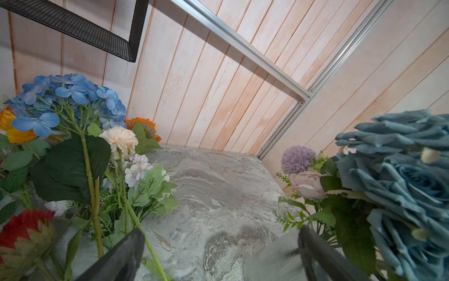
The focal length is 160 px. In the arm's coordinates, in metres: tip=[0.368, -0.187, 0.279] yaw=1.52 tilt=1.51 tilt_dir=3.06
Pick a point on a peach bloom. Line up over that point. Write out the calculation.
Peach bloom: pixel (120, 139)
Going straight down, the gripper lands: below the picture
Gap right in the picture ≈ -0.151 m
Gap up in the picture ≈ 0.240 m
Picture right, in the arm's axes = (cos(yaw), sin(yaw)) = (cos(1.52), sin(1.52)) = (0.051, 0.999)
Picture up, in the arm's axes = (-sin(yaw), cos(yaw)) = (-0.999, 0.051)
Move = gap right × picture right + gap up × picture up = -0.151 × (0.051, 0.999) + 0.240 × (-0.999, 0.051) = (-0.247, -0.139) m
Goal = tip + move = (0.368, -0.187) + (-0.247, -0.139) = (0.121, -0.326) m
Distance to move = √((-0.247)² + (-0.139)²) = 0.283 m
Lined up already (within 0.02 m)? 0.283 ≥ 0.02, so no
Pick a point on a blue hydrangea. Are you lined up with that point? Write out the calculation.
Blue hydrangea: pixel (70, 94)
Going straight down, the gripper lands: below the picture
Gap right in the picture ≈ -0.239 m
Gap up in the picture ≈ 0.225 m
Picture right, in the arm's axes = (cos(yaw), sin(yaw)) = (cos(1.52), sin(1.52)) = (0.051, 0.999)
Picture up, in the arm's axes = (-sin(yaw), cos(yaw)) = (-0.999, 0.051)
Move = gap right × picture right + gap up × picture up = -0.239 × (0.051, 0.999) + 0.225 × (-0.999, 0.051) = (-0.237, -0.227) m
Goal = tip + move = (0.368, -0.187) + (-0.237, -0.227) = (0.131, -0.414) m
Distance to move = √((-0.237)² + (-0.227)²) = 0.328 m
Lined up (within 0.02 m)? 0.328 ≥ 0.02, so no
